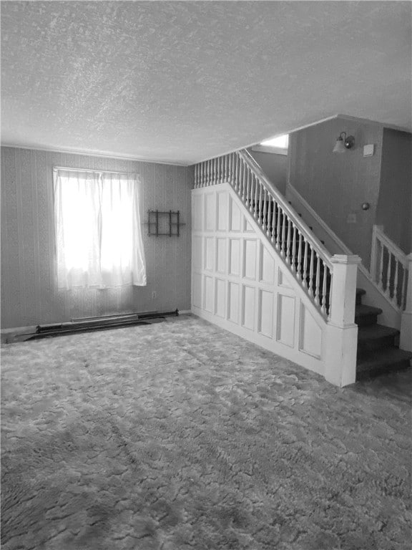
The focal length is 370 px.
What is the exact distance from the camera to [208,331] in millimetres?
5344

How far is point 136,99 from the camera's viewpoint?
10.0ft

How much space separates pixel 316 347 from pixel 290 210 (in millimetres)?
1506

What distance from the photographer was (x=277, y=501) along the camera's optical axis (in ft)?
6.57

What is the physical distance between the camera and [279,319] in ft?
14.3

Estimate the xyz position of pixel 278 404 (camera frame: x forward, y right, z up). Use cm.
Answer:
(313, 61, -109)

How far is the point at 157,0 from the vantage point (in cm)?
171

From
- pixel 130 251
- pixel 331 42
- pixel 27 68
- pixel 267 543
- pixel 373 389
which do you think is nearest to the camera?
pixel 267 543

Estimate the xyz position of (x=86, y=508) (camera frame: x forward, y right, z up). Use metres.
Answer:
(1.93, -0.63, -1.22)

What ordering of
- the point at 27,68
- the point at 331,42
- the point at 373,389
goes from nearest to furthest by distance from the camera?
the point at 331,42 < the point at 27,68 < the point at 373,389

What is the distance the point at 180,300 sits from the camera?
6410 mm

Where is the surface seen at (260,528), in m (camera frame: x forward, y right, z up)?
(1.82, 0.27, -1.25)

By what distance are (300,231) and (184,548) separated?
3.08m

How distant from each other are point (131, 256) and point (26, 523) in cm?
426

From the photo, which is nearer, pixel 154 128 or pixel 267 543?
pixel 267 543

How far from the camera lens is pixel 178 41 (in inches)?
82.5

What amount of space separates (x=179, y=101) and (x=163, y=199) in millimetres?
3049

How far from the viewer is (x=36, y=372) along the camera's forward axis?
376 centimetres

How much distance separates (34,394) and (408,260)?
409cm

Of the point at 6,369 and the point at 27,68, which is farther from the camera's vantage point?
the point at 6,369

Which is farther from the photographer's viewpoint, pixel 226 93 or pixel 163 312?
pixel 163 312

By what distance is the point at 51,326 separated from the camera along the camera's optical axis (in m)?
5.19

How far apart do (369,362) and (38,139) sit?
15.0 ft
